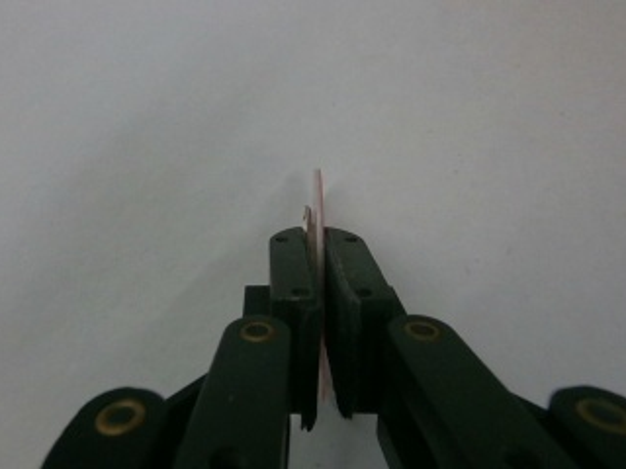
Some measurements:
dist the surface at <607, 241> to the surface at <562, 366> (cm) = 3.8
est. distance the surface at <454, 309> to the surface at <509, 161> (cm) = 4.9
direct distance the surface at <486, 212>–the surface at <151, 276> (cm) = 10.0
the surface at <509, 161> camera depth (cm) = 13.2
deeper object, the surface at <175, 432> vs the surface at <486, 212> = surface at <486, 212>
